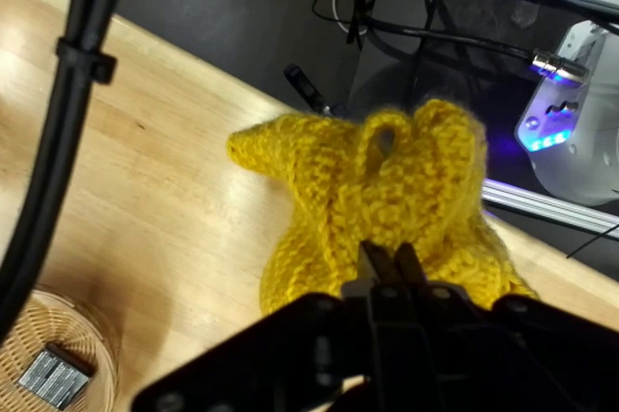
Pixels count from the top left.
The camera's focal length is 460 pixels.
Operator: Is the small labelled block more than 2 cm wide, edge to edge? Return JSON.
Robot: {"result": true}
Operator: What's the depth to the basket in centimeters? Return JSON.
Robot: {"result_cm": 34.4}
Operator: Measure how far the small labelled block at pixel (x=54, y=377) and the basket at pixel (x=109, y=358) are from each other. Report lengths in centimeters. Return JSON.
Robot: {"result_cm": 7.8}
